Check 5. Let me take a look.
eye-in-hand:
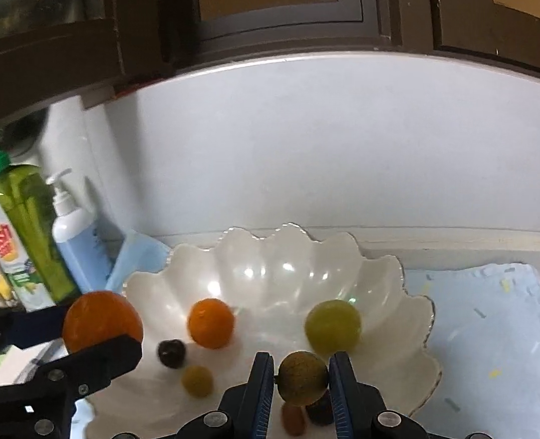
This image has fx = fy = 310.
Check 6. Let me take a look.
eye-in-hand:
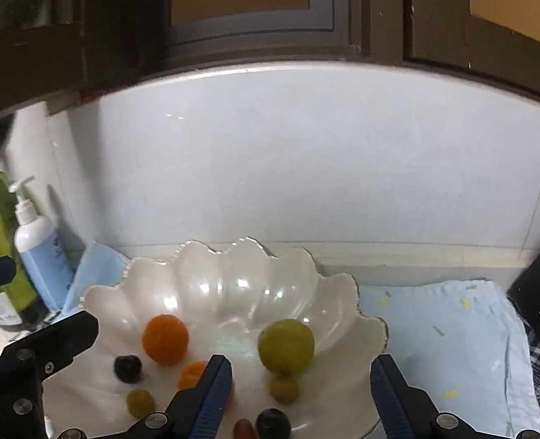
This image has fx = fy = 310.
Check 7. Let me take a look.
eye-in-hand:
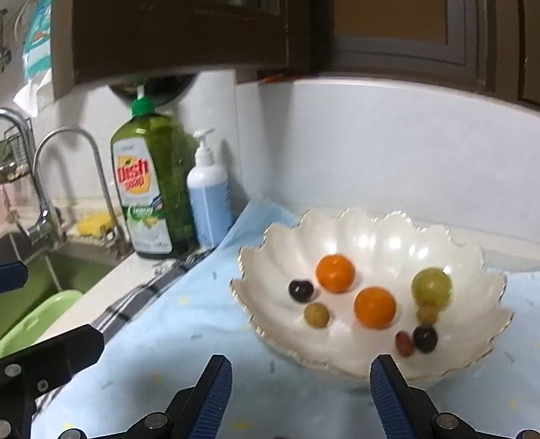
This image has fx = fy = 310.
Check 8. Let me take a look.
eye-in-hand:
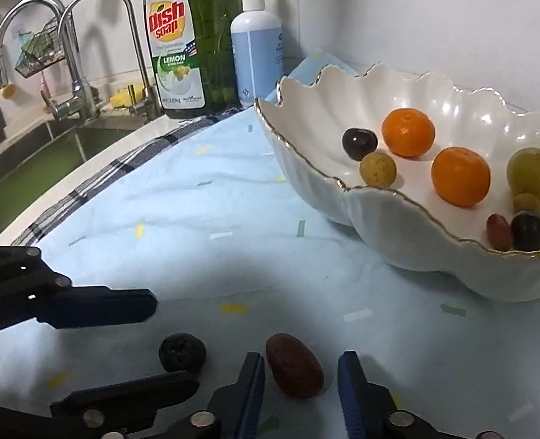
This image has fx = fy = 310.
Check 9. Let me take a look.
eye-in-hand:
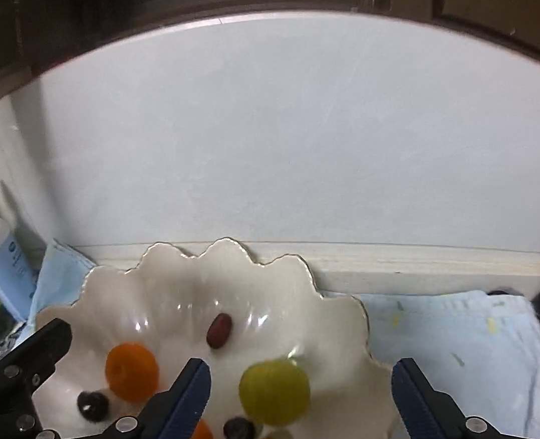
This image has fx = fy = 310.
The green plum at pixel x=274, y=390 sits 17 centimetres from the camera.
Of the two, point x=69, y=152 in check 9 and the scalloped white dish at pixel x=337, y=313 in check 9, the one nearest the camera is the scalloped white dish at pixel x=337, y=313 in check 9.
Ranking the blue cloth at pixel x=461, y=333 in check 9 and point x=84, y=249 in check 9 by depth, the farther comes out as point x=84, y=249 in check 9.
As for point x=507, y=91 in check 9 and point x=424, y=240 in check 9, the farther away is point x=424, y=240 in check 9.
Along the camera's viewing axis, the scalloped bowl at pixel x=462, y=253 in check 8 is 9 centimetres out.
